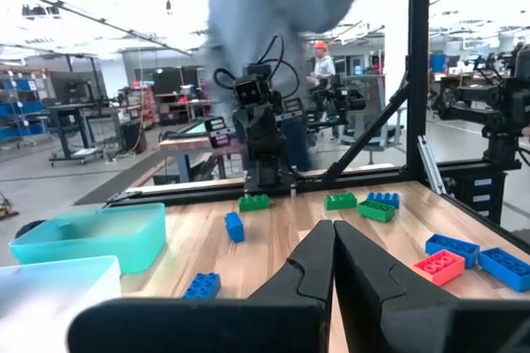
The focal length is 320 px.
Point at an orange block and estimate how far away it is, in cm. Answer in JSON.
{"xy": [439, 268], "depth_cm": 39.1}
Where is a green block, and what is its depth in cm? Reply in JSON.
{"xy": [376, 211], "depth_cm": 57.8}
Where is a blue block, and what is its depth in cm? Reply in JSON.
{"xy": [516, 273], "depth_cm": 37.0}
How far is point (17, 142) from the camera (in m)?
5.28
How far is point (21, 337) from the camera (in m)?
0.35
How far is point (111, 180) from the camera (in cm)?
396.9
